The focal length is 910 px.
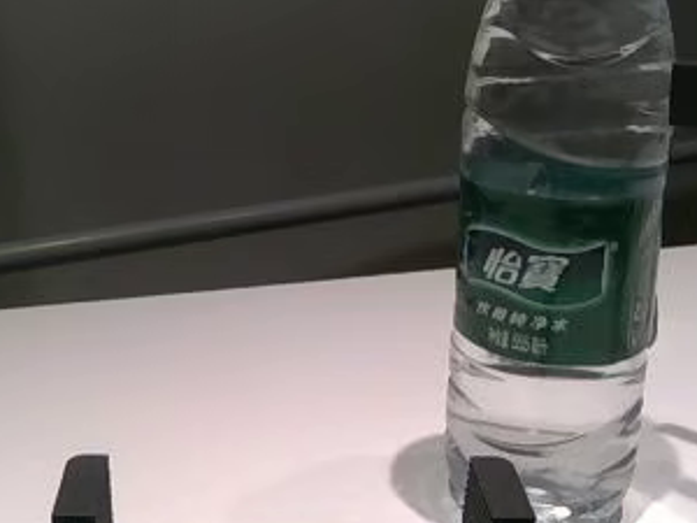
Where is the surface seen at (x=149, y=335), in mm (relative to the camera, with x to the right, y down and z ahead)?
(-99, 37, 446)

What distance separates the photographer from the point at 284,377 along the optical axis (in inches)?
16.16

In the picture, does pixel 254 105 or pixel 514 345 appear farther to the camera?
pixel 254 105

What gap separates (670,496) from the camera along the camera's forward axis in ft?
1.098

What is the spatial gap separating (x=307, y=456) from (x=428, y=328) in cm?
13.1

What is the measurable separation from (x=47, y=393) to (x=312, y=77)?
58.7cm

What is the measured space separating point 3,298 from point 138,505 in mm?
602

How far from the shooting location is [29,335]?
1.451 feet

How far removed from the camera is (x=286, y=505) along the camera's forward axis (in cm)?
32.1

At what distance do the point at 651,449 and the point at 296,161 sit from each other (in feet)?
2.054

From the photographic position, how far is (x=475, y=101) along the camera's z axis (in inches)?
10.70

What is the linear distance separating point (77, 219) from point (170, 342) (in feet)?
1.523

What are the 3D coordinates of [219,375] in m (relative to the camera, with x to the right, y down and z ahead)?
(-0.059, 0.052, 0.411)

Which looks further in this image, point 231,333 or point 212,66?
point 212,66

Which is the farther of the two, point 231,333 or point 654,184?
point 231,333

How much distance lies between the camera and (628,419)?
0.278m

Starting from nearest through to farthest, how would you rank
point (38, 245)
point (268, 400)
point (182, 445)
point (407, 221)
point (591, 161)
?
1. point (591, 161)
2. point (182, 445)
3. point (268, 400)
4. point (38, 245)
5. point (407, 221)

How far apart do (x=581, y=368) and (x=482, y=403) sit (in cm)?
3.5

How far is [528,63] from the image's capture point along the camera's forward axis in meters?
0.252

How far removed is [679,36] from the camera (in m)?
1.079

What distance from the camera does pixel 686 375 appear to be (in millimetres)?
423

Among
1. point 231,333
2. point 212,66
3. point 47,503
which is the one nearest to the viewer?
point 47,503

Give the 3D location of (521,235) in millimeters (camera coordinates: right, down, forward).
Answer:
(48, -7, 263)
